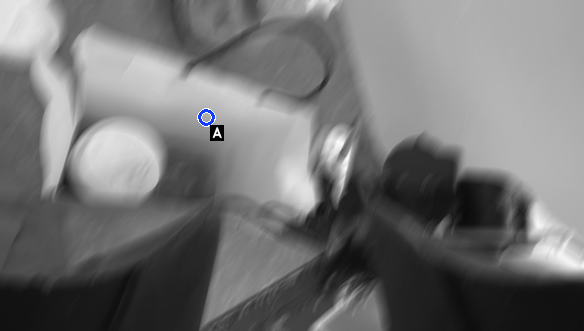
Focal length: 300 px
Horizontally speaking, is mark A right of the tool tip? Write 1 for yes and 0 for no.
0
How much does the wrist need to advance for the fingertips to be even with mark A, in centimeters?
18.7 cm
